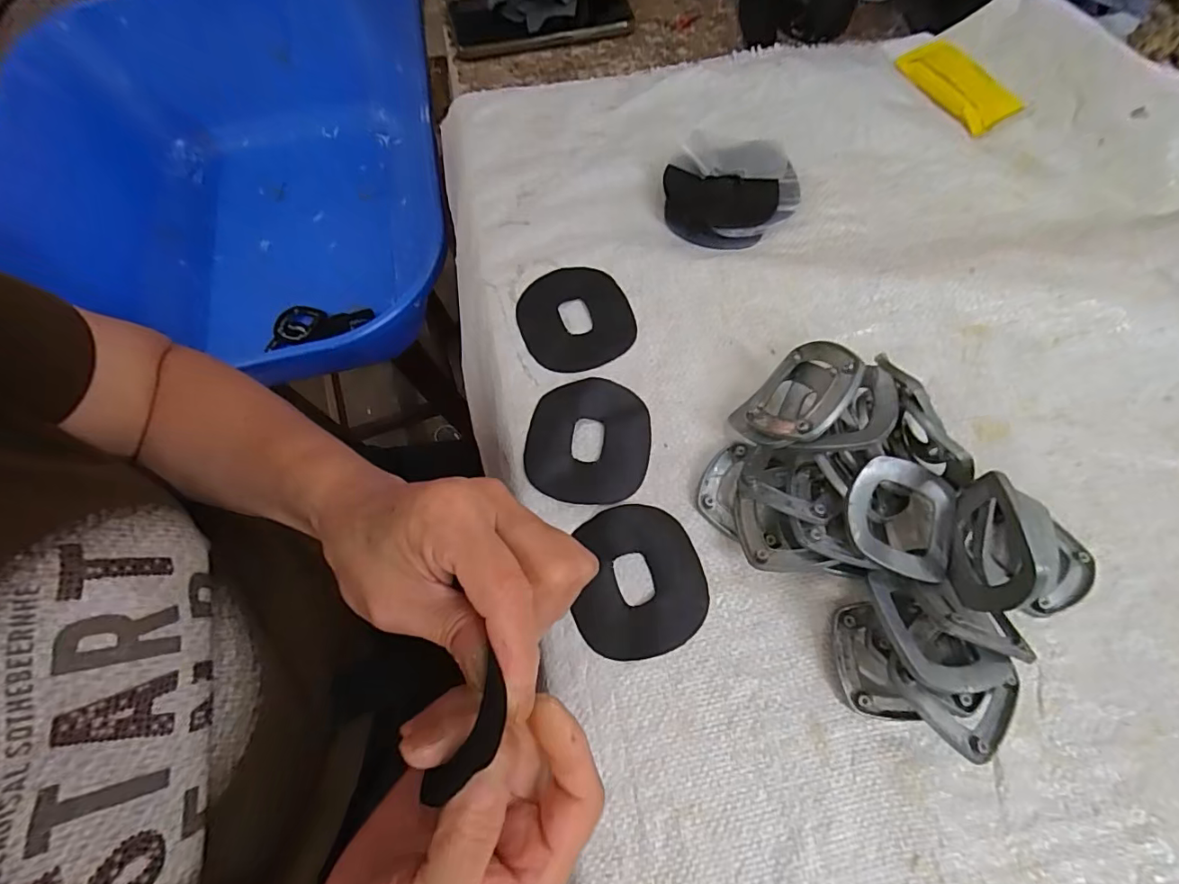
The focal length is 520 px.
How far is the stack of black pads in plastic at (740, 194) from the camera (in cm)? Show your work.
Edges: (662, 194), (800, 194)
Actual size ~ 10.1 cm
Apparent size = 800 - 662 = 138 px
Distance from the camera = focal length * actual size / apparent size = 520 * 10.1 / 138 = 38.1 cm
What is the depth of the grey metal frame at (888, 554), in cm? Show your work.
Edges: (899, 458), (899, 575)
Actual size ~ 6.0 cm
Apparent size = 575 - 458 = 117 px
Distance from the camera = focal length * actual size / apparent size = 520 * 6.0 / 117 = 26.7 cm
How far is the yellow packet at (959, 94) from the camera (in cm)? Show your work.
Edges: (914, 48), (999, 122)
Actual size ~ 9.3 cm
Apparent size = sqrt((999 - 914)**2 + (122 - 48)**2) = 113 px
Distance from the camera = focal length * actual size / apparent size = 520 * 9.3 / 113 = 42.8 cm
